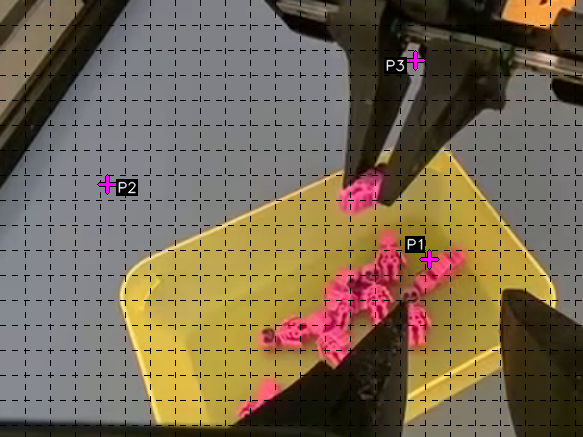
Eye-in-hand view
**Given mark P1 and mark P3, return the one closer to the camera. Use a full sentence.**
The nearer to the camera, of mark P1 and mark P3, is mark P1.

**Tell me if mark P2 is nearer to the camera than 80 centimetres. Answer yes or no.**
yes

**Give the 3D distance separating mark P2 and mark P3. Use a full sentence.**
The estimated distance from mark P3 to mark P2 is 25.0 centimetres.

